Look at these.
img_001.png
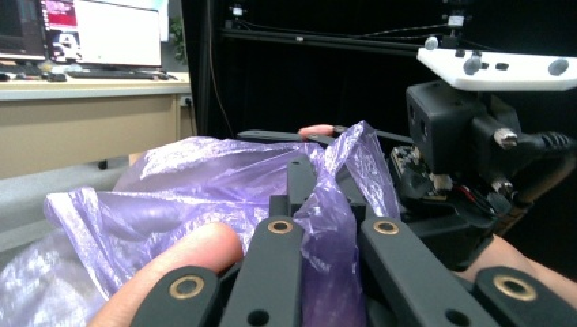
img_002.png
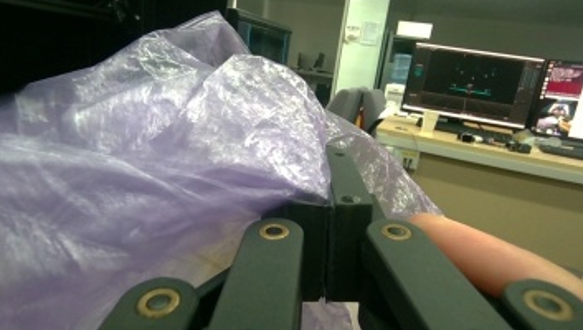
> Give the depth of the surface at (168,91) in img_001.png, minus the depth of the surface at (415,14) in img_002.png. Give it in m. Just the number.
-2.69
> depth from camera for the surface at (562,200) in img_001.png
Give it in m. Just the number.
0.85
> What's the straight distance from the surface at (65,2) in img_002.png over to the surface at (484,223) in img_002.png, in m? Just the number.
1.75
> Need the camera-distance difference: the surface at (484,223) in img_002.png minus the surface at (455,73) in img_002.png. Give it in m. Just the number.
-0.26
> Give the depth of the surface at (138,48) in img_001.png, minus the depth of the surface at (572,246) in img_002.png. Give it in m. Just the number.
0.44
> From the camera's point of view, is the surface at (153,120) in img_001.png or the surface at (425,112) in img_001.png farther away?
surface at (153,120) in img_001.png
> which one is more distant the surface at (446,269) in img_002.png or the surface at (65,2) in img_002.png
surface at (65,2) in img_002.png
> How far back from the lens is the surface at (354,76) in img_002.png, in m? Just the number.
4.84
